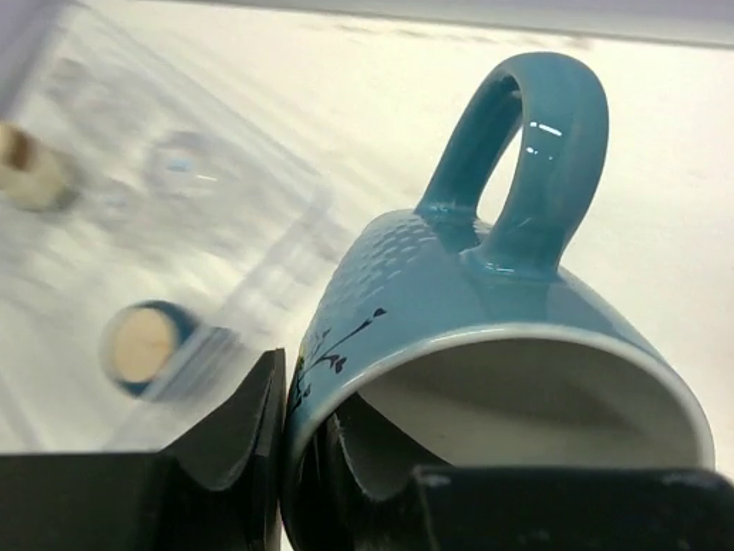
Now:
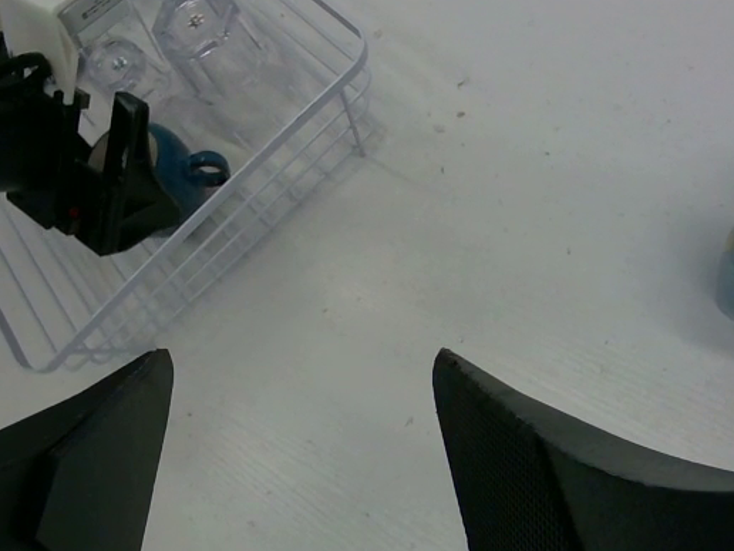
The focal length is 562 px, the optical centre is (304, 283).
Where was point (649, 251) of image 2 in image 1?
hidden
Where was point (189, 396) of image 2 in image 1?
hidden
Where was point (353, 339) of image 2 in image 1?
hidden
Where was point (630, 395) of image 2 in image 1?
hidden
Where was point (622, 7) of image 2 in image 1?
hidden
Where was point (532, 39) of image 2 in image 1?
hidden
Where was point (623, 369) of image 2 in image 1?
hidden
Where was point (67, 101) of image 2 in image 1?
moved
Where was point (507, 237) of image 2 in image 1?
hidden
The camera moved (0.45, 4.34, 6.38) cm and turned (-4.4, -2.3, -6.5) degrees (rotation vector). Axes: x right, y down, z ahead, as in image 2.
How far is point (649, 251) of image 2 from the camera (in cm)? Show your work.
In image 1: hidden, so can't triangulate
Depth ≈ 35.6 cm
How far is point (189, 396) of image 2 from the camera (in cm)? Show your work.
In image 1: hidden, so can't triangulate
Depth ≈ 43.9 cm
